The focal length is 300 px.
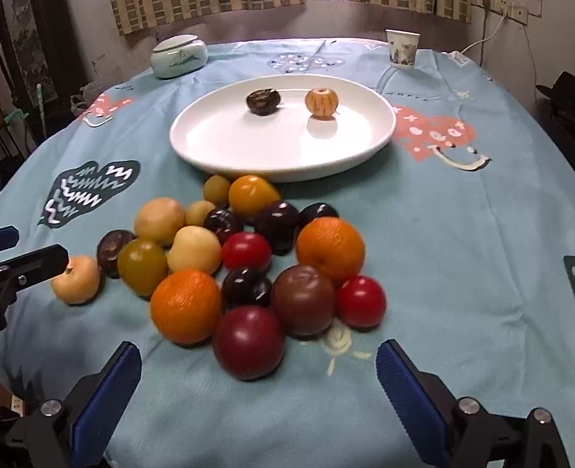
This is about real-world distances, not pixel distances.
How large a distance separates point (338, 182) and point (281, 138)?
9.5 cm

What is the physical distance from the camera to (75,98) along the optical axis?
113.0 cm

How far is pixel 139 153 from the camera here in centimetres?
34.9

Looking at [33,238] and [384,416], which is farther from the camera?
[33,238]

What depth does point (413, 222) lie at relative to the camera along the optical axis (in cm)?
23.3

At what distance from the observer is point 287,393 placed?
5.80 inches

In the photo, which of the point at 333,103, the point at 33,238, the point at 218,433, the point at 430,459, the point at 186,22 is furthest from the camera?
the point at 186,22

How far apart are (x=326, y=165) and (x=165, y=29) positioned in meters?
1.424

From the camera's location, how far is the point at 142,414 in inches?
5.26

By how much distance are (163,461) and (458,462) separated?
0.473 feet

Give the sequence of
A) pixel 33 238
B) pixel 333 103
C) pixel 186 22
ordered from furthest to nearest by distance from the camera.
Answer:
pixel 186 22 → pixel 333 103 → pixel 33 238

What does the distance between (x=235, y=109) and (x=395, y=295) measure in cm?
32.1

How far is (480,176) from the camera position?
27.1cm

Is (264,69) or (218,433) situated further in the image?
(264,69)

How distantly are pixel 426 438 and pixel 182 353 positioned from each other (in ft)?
0.474

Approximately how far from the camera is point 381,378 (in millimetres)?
106

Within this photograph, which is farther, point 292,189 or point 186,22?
point 186,22

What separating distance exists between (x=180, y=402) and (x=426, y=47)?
137.1 centimetres

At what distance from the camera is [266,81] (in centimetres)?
40.2

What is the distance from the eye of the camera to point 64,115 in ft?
4.113

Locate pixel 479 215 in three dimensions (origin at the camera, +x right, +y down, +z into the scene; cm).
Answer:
(17.6, -2.1, 23.5)

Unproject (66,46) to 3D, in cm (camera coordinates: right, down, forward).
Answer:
(-116.6, -108.4, 106.8)

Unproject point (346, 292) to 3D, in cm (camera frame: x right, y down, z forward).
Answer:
(3.4, 3.3, 16.7)
